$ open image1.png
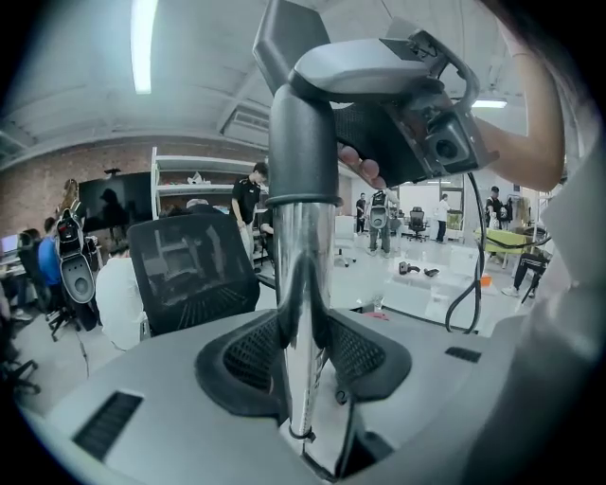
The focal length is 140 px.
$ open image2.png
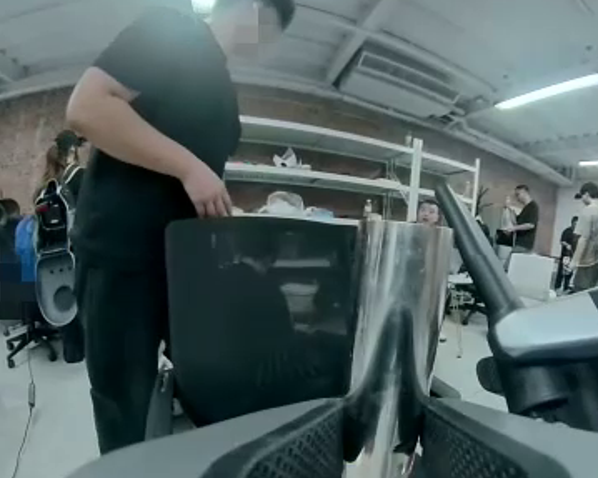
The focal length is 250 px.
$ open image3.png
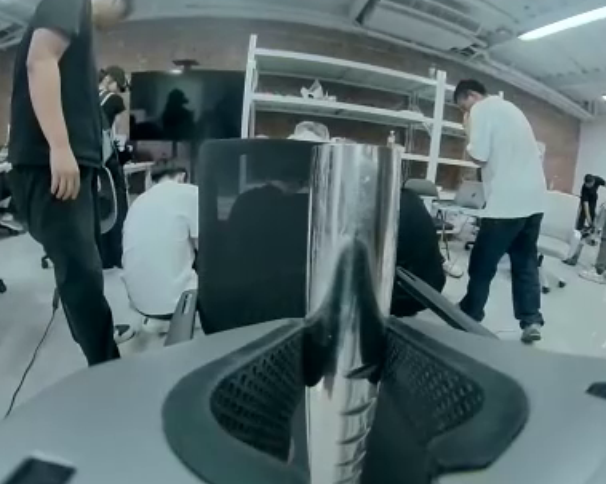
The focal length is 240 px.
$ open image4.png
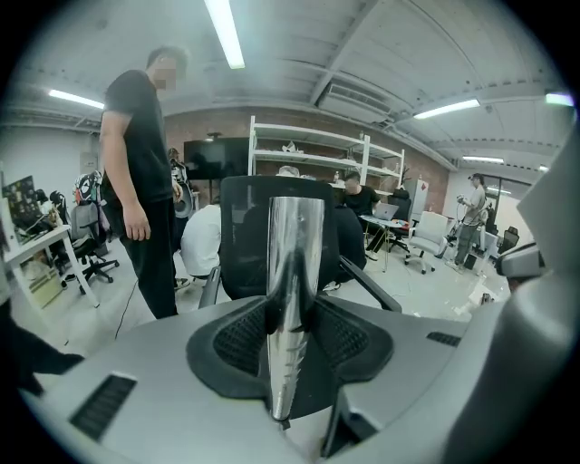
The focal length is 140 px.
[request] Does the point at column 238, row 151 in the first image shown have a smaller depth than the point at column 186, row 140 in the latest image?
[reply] no
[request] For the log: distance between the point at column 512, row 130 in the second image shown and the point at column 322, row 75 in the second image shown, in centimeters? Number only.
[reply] 327.7
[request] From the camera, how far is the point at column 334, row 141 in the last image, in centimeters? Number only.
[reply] 230.6
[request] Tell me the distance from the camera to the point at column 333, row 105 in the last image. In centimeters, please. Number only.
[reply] 207.1
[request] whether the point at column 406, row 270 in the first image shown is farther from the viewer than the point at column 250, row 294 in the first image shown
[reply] yes
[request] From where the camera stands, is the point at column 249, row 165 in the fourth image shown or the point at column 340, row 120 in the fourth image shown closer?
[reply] point at column 249, row 165 in the fourth image shown
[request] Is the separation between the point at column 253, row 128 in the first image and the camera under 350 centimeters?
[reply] yes
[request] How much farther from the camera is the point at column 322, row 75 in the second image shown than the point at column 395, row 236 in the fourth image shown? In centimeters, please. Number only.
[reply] 83.8
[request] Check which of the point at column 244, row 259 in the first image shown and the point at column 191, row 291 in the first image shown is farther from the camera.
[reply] point at column 244, row 259 in the first image shown
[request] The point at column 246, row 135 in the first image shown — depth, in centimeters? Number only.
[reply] 247.0
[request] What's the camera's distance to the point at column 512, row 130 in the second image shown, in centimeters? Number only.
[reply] 323.3
